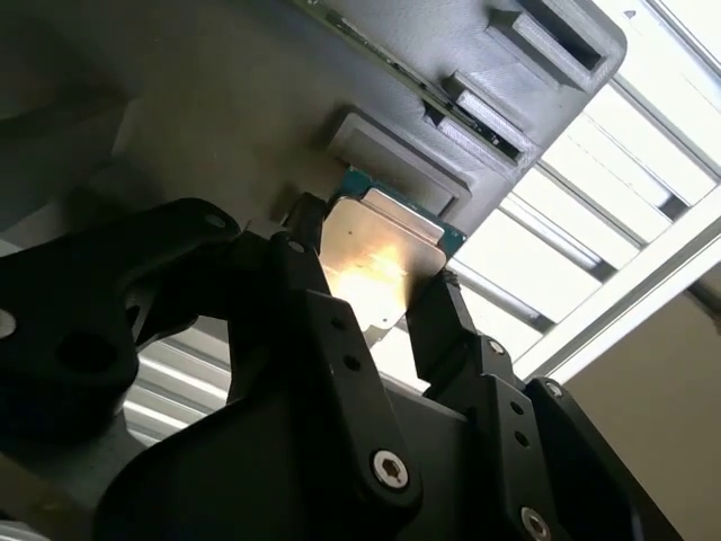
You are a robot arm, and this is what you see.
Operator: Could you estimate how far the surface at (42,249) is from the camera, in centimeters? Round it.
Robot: 7 cm
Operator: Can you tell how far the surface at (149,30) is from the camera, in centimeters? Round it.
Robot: 15 cm
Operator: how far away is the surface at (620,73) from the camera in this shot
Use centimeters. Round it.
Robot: 17 cm
